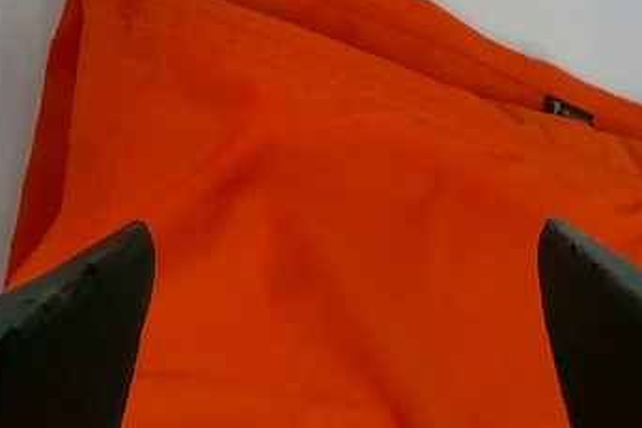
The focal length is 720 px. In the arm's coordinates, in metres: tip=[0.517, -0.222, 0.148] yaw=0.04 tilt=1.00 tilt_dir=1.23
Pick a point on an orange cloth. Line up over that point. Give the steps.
Orange cloth: at (346, 163)
Where the gripper would land: (184, 200)
Gap right in the picture ~ 0.062 m
Gap up in the picture ~ 0.013 m
Picture right, in the arm's axes = (cos(yaw), sin(yaw)) = (cos(0.04), sin(0.04)) = (0.999, 0.040)
Picture up, in the arm's axes = (-sin(yaw), cos(yaw)) = (-0.040, 0.999)
Move = gap right * picture right + gap up * picture up = 0.062 * (0.999, 0.040) + 0.013 * (-0.040, 0.999) = (0.061, 0.015) m
Target = tip + move = (0.517, -0.222) + (0.061, 0.015) = (0.578, -0.207) m
Length of the move = sqrt(0.061**2 + 0.015**2) = 0.063 m
Lined up before the move (within 0.02 m)? 0.063 >= 0.02, so no
